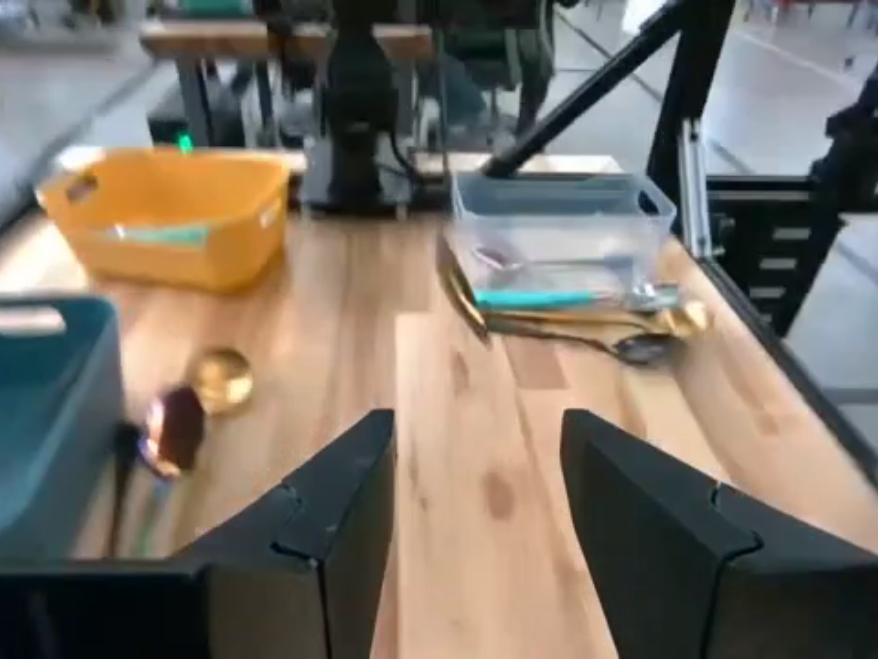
Question: Would the gripper have to move left or right to meet the teal handle at pixel (491, 299)?
Answer: right

Question: Along the approach vector, what's the offset from the TCP to the teal handle at pixel (491, 299)? Round it.
Answer: 0.42 m

